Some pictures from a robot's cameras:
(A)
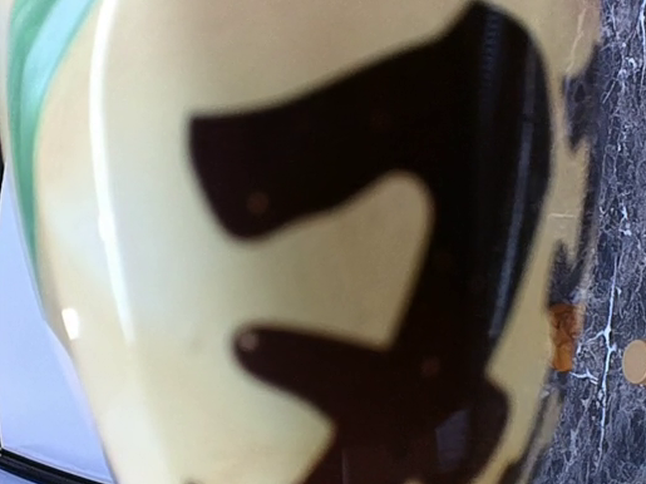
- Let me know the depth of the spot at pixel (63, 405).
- 23 inches
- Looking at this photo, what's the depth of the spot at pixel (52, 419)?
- 23 inches
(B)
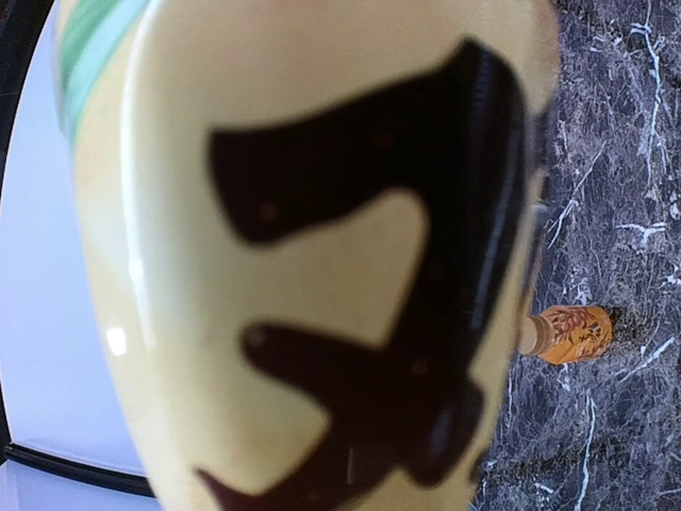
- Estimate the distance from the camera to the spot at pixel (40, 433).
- 20 inches
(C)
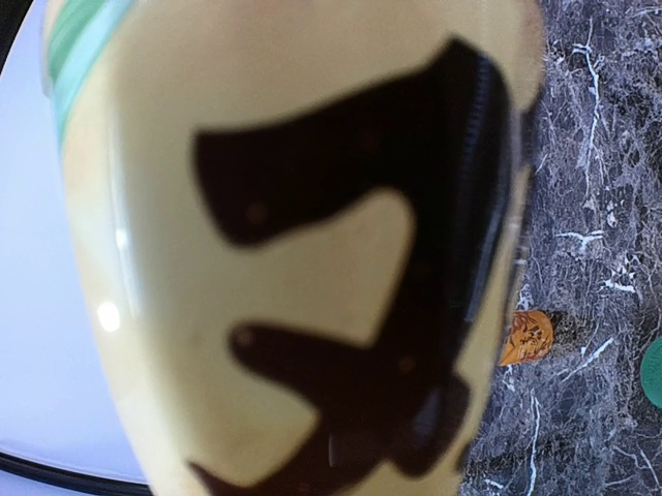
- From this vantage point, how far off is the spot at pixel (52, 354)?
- 19 inches
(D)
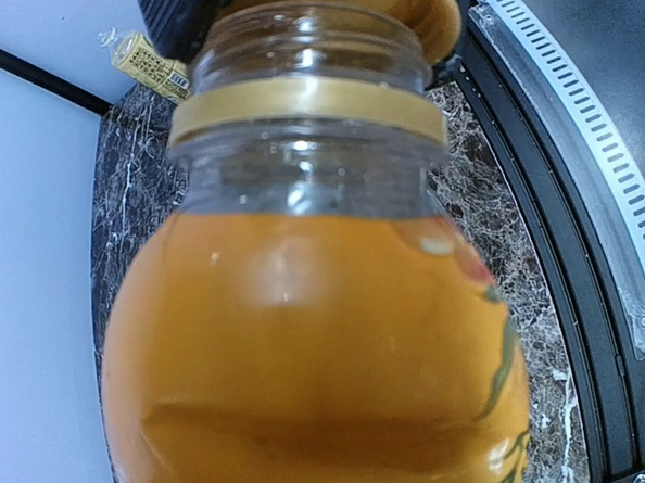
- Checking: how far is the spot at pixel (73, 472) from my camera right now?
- 18 inches
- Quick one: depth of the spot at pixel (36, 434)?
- 17 inches
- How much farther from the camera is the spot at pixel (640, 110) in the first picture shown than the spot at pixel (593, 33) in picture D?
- 6 inches
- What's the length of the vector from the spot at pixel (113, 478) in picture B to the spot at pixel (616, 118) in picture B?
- 38 inches
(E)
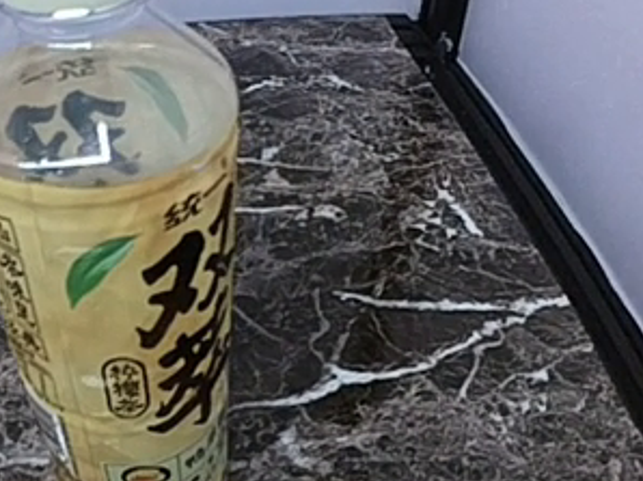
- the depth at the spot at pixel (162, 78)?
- 5 inches
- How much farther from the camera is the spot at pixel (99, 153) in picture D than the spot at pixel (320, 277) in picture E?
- 15 inches
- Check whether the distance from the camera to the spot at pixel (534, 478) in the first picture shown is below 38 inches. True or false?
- true
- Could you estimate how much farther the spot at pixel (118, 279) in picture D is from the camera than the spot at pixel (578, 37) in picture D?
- 11 inches
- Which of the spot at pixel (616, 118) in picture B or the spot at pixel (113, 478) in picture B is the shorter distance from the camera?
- the spot at pixel (616, 118) in picture B
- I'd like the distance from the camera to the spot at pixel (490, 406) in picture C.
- 17 inches
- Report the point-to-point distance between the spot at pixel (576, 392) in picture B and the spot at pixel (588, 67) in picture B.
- 16 inches
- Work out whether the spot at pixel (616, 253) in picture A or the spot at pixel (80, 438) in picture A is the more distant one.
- the spot at pixel (80, 438) in picture A
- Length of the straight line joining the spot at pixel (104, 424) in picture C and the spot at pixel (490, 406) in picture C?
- 26 inches
